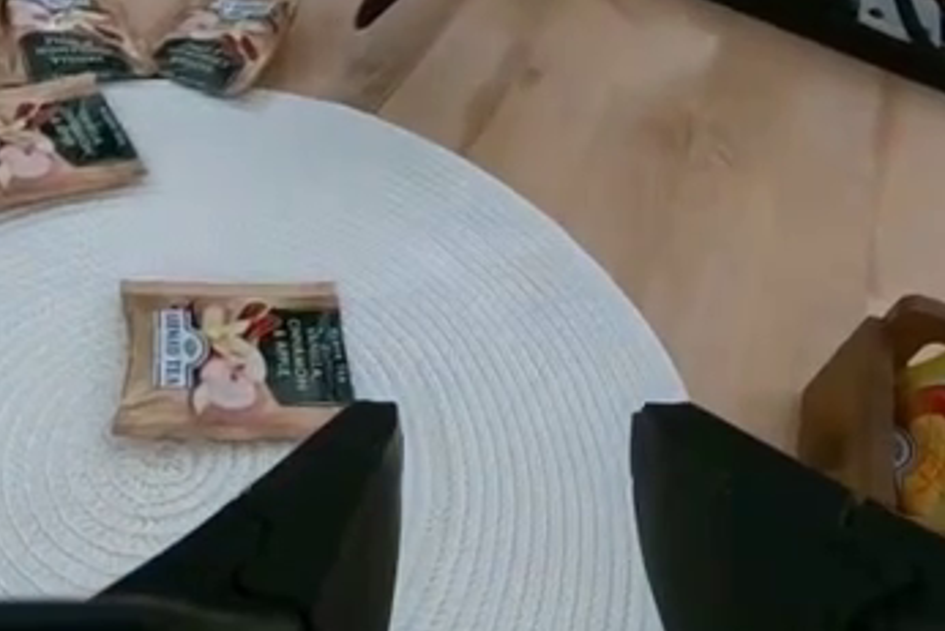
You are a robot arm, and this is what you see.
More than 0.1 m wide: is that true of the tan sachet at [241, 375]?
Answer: no
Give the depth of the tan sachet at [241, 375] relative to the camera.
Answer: 0.287 m
